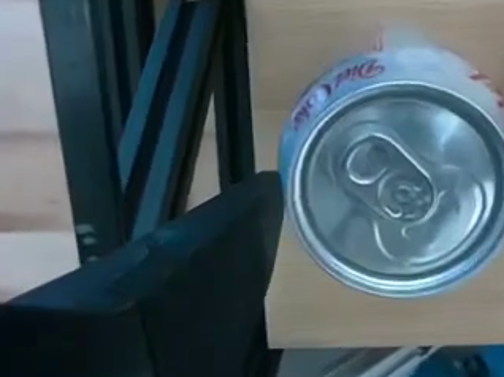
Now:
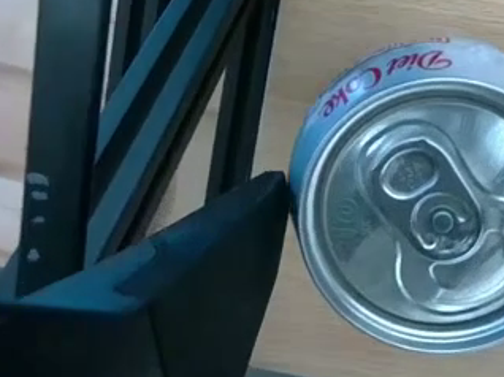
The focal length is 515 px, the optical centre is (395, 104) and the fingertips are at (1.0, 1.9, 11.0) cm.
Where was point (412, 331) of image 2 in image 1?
[400, 283]
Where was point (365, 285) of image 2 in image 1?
[353, 254]
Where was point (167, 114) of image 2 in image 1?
[170, 149]
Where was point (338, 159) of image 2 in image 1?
[311, 161]
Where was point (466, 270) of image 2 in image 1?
[431, 227]
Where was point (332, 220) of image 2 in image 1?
[317, 208]
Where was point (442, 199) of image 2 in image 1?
[399, 177]
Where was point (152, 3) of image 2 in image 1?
[134, 57]
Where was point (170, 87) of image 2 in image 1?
[168, 126]
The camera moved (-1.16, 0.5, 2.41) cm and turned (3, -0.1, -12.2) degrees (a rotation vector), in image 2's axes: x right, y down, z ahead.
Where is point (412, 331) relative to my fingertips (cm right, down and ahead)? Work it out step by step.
In image 1: (400, 283)
Lens distortion: small
Corrected for the turn = (400, 283) rotated by (-3, 0.1, 12.2) degrees = (359, 311)
Parallax in x = 359 - 412 = -53 px
Pixels from centre = 359 - 395 = -36 px
Depth = (focal length * move right - pixels from centre * move ahead) / parallax = (515 * (-1.16) - (-36) * 2.41) / (-53) = (-597.4 - (-86.76)) / (-53) = -510.64 / (-53) = 9.6 cm
Right of the camera = (x - centre x) * depth / focal length = (412 - 395) * 9.6 / 515 = 0.3 cm
Down from the camera = (y - centre y) * depth / focal length = (331 - 104) * 9.6 / 515 = 4.2 cm
Offset = (right, down, depth) - fingertips = (0.3, 4.2, 9.6) - (1.0, 1.9, 11.0) = (-0.7, 2.3, -1.4) cm
If I closed now, would that point be between the fingertips? maybe
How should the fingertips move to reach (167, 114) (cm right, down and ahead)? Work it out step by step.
In image 1: (170, 149)
Lens distortion: small, but the parallax is too slight for a reliable depth
Depth by eye ~ 14.9 cm
Right of the camera = (x - centre x) * depth / focal length = (167 - 395) * 14.9 / 515 = -6.6 cm
Down from the camera = (y - centre y) * depth / focal length = (114 - 104) * 14.9 / 515 = 0.3 cm
Offset = (right, down, depth) - fingertips = (-6.6, 0.3, 14.9) - (1.0, 1.9, 11.0) = (-7.6, -1.6, 3.9) cm
If I closed now, would that point be between the fingertips? no
